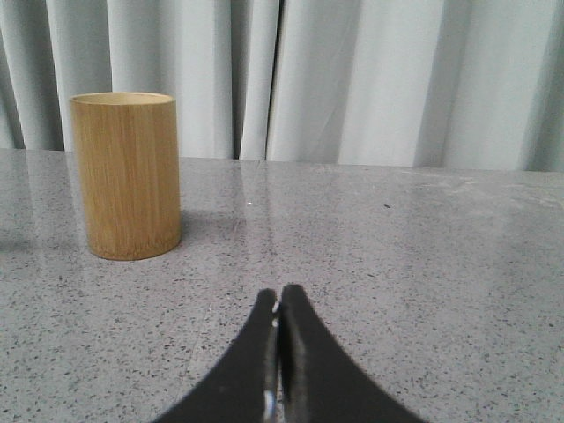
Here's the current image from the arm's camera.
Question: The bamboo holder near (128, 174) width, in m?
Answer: 0.078 m

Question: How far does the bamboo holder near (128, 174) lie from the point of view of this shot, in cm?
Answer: 33.6 cm

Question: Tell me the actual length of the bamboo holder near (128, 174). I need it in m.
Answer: 0.148 m

